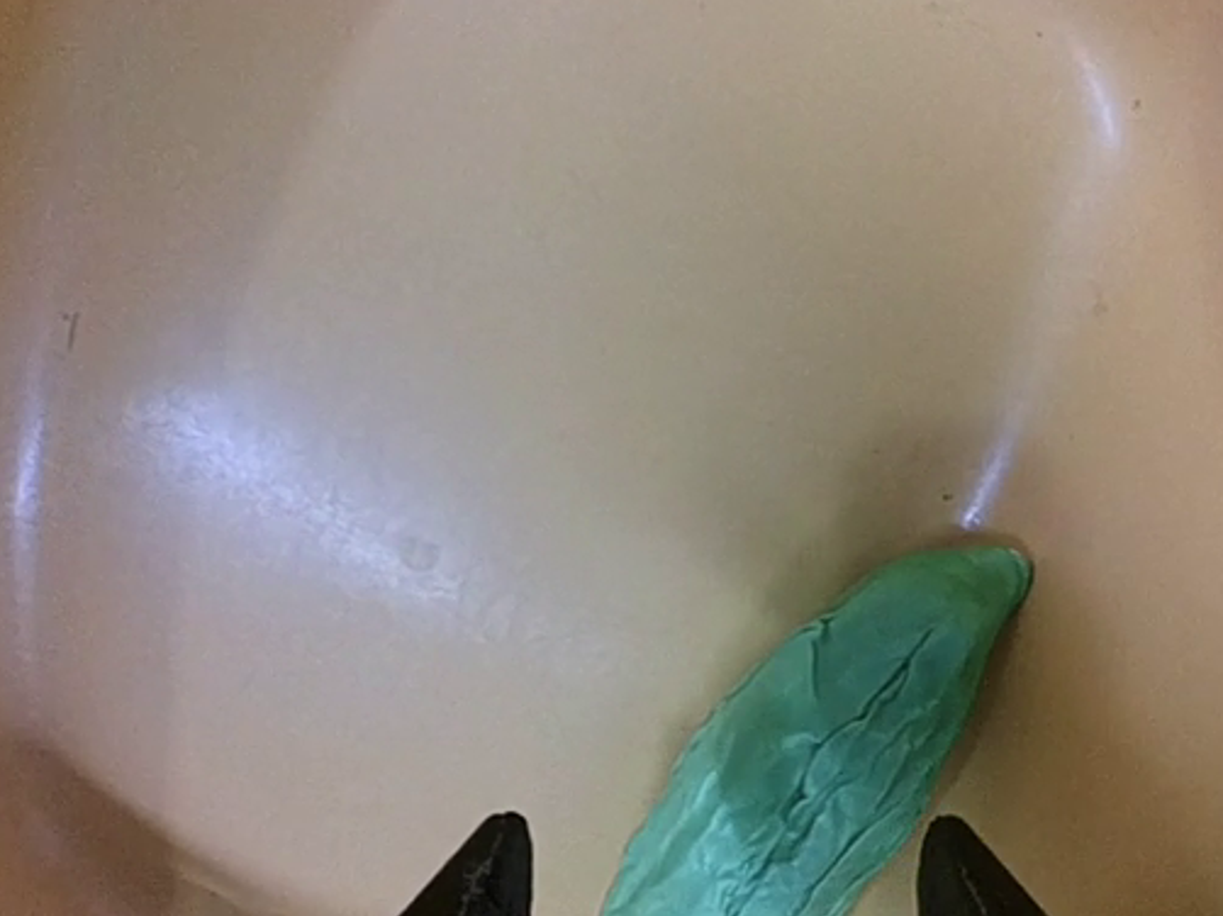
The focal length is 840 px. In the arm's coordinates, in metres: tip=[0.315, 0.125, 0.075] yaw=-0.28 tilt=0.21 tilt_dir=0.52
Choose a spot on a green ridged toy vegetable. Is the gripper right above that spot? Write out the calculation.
Green ridged toy vegetable: at (819, 788)
Going straight down, the gripper lands at: (681, 635)
Error right in the image ~ 0.016 m
Error up in the image ~ -0.006 m
Image right, in the arm's axes = (cos(yaw), sin(yaw)) = (cos(-0.28), sin(-0.28)) = (0.961, -0.276)
Image up, in the arm's axes = (-sin(yaw), cos(yaw)) = (0.276, 0.961)
Move = error right * image right + error up * image up = 0.016 * (0.961, -0.276) + (-0.006) * (0.276, 0.961) = (0.014, -0.010) m
Target = tip + move = (0.315, 0.125) + (0.014, -0.010) = (0.329, 0.115) m
Length of the move = sqrt(0.014**2 + (-0.010)**2) = 0.017 m
Lined up (within 0.02 m)? 0.017 < 0.02, so yes
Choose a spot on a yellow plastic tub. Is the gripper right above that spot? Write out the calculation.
Yellow plastic tub: at (576, 288)
Going straight down, the gripper lands at: (681, 635)
Error right in the image ~ -0.015 m
Error up in the image ~ 0.062 m
Image right, in the arm's axes = (cos(yaw), sin(yaw)) = (cos(-0.28), sin(-0.28)) = (0.961, -0.276)
Image up, in the arm's axes = (-sin(yaw), cos(yaw)) = (0.276, 0.961)
Move = error right * image right + error up * image up = -0.015 * (0.961, -0.276) + 0.062 * (0.276, 0.961) = (0.003, 0.064) m
Target = tip + move = (0.315, 0.125) + (0.003, 0.064) = (0.318, 0.189) m
Length of the move = sqrt(0.003**2 + 0.064**2) = 0.064 m
Lined up (within 0.02 m)? 0.064 >= 0.02, so no
